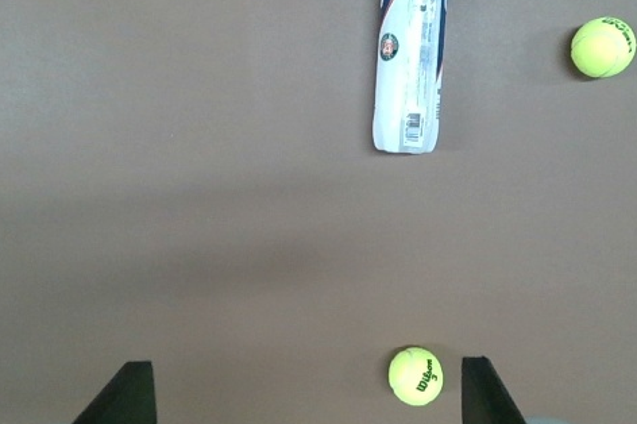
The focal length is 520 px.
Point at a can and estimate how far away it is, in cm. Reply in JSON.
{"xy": [413, 4], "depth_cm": 56.1}
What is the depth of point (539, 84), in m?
0.63
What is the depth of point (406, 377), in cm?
63.6
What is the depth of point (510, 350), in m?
0.68
